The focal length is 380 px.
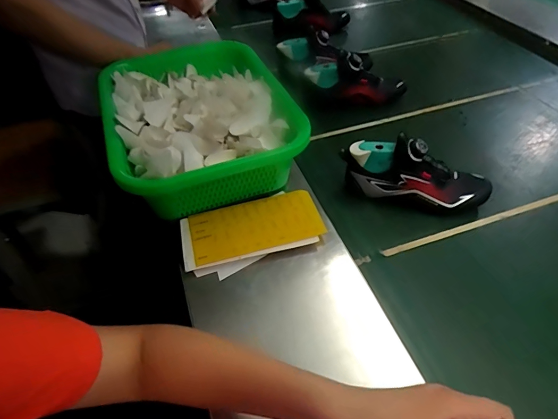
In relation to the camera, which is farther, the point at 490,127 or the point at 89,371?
the point at 490,127

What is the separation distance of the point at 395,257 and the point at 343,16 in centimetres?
89.0

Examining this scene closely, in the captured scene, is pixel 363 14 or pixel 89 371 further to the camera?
pixel 363 14

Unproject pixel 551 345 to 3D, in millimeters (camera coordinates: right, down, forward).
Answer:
(349, 175, 485)

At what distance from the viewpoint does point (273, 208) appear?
58.2cm

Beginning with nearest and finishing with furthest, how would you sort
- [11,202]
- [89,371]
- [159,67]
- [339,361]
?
[89,371], [339,361], [159,67], [11,202]

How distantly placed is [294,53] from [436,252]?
597 millimetres

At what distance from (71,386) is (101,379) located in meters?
0.051

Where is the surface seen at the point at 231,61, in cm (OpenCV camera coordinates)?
(-9.6, -29.8, 76.5)

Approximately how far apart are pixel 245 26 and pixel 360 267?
0.929 meters

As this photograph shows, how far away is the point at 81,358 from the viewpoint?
293 millimetres

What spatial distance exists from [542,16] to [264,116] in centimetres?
194.6

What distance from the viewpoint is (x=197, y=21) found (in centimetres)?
113.4

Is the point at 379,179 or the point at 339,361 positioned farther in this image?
the point at 379,179

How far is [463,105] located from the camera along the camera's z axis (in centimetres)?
85.1

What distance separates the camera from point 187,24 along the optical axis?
112.0cm

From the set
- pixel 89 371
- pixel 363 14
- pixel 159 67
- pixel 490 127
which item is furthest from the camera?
pixel 363 14

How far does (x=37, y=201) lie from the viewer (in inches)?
36.95

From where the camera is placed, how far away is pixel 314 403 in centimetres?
29.8

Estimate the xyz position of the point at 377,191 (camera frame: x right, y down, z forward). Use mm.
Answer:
(167, -30, 642)

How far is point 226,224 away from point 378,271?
237 millimetres

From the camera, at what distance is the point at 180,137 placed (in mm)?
582

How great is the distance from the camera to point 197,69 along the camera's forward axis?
2.574ft
